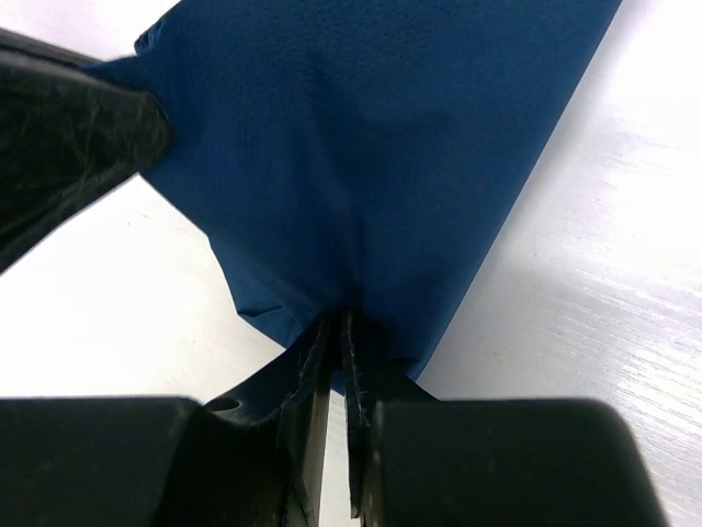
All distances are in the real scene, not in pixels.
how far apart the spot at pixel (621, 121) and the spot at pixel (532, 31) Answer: 3.2cm
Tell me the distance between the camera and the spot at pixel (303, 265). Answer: 14.0cm
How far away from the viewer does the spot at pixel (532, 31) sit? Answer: 10.0cm
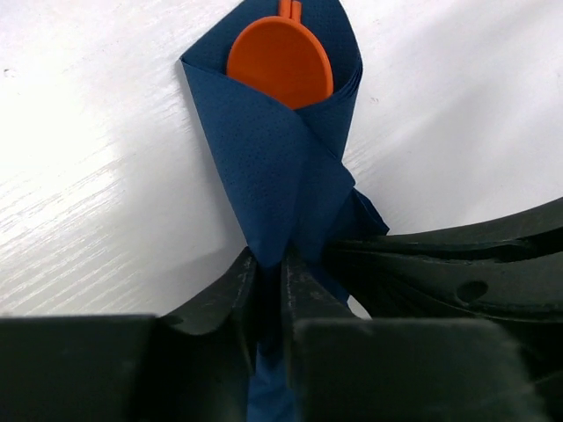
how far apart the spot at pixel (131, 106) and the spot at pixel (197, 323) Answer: 8.8cm
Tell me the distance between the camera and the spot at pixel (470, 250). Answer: 10.7cm
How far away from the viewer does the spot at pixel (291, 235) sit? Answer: 13.4cm
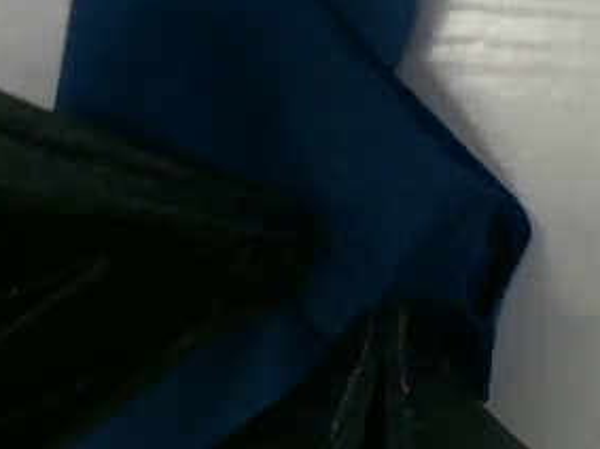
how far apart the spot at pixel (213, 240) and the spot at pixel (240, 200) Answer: 1.1cm
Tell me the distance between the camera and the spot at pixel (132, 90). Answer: 15.8cm
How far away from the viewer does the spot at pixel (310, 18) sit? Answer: 14.0cm
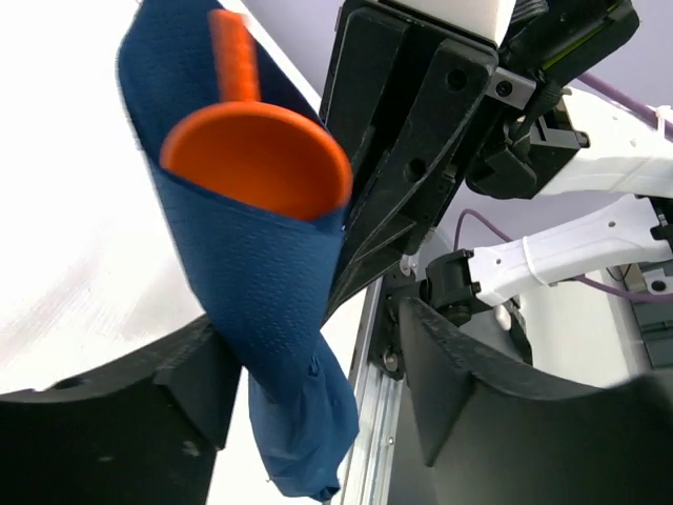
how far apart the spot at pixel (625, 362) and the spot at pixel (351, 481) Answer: 240.4cm
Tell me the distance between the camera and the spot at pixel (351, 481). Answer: 44.0cm
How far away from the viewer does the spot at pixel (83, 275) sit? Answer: 30.6cm
